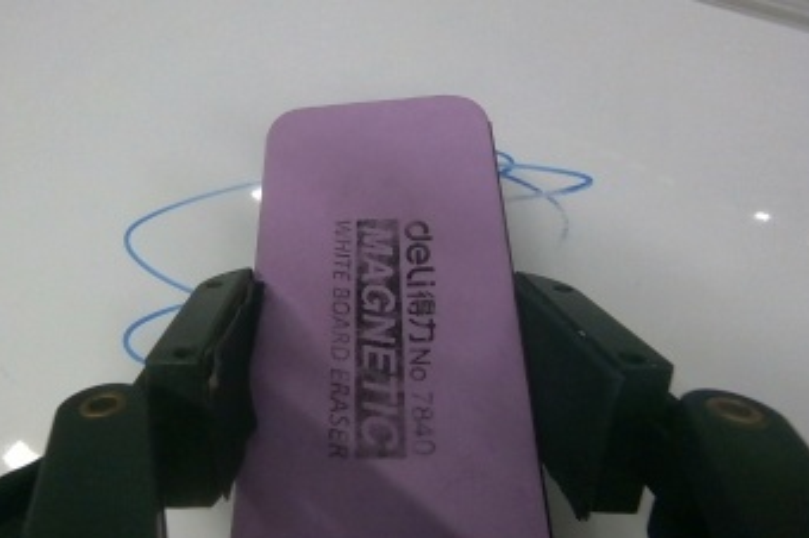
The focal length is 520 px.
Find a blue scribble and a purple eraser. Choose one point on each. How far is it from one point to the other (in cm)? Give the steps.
Blue scribble: at (515, 172), depth ≈ 14.0 cm
Purple eraser: at (389, 484), depth ≈ 7.5 cm
Difference in the image plane ≈ 7.2 cm
Depth difference = 14.0 − 7.5 = 6.5 cm
Distance = √(difference in the image plane² + depth difference²) = √(7.2² + 6.5²) = 9.7 cm
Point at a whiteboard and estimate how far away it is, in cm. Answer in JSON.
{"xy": [34, 122], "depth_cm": 17.2}
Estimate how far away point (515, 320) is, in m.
0.081
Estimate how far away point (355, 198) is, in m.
0.093
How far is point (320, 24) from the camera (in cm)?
17.3
